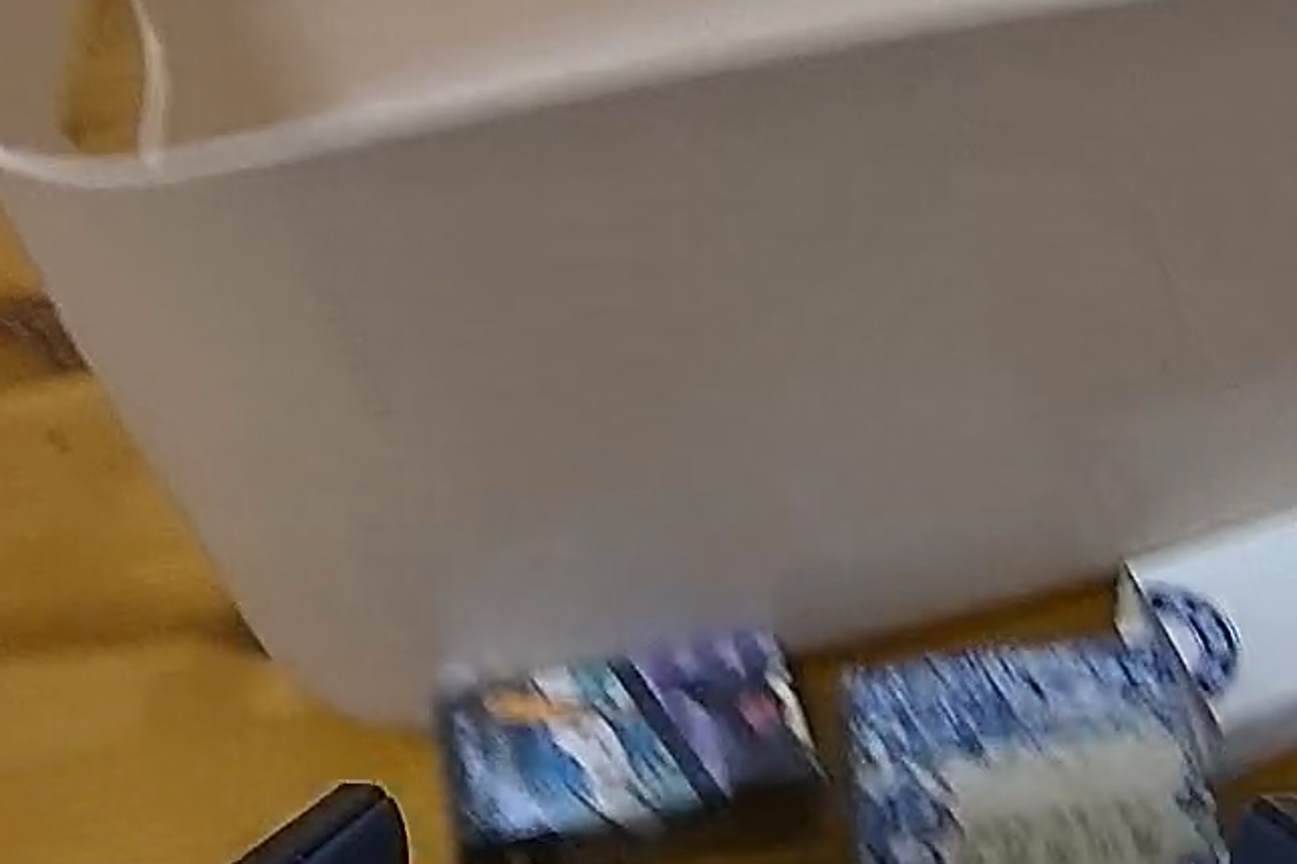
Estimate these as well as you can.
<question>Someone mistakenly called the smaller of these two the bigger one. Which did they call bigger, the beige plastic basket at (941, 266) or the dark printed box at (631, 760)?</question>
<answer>The dark printed box.</answer>
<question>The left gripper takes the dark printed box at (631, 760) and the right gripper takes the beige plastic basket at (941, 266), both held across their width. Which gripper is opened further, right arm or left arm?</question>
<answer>Right arm.</answer>
